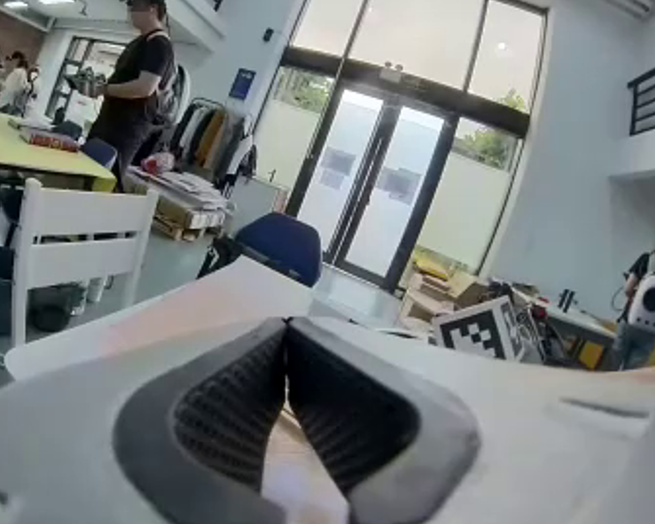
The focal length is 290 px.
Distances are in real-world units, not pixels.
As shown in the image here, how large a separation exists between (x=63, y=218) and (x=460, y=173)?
396.0 centimetres

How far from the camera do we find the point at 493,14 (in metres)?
2.94

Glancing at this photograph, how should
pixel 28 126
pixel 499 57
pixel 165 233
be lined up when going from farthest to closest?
pixel 499 57, pixel 165 233, pixel 28 126

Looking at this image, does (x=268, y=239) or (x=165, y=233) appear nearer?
(x=268, y=239)

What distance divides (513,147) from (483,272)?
1632 millimetres

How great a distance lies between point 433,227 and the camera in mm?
3762

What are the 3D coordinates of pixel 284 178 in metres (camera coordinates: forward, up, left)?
(3.937, 1.139, 0.590)

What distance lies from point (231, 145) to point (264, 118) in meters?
0.89

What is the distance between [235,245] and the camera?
135.5cm

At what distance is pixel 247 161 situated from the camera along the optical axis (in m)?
3.39

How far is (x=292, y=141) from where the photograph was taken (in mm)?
3843

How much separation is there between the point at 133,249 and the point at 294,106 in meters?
3.72

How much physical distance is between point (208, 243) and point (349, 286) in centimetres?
175.3

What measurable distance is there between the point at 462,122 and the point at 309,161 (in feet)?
6.89

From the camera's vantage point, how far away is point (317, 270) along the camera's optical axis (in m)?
1.39

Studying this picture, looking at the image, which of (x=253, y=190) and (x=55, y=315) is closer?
(x=55, y=315)

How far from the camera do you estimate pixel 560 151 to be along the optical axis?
3.02 meters

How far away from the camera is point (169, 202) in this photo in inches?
105.97

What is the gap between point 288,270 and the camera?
1282mm

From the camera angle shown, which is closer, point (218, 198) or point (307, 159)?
point (218, 198)

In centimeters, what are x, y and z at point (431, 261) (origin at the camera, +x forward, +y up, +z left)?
(384.6, -1.9, -133.8)

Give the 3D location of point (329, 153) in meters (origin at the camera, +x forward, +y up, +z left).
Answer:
(3.799, 1.452, -0.047)

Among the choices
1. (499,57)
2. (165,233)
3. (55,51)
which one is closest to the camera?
(165,233)
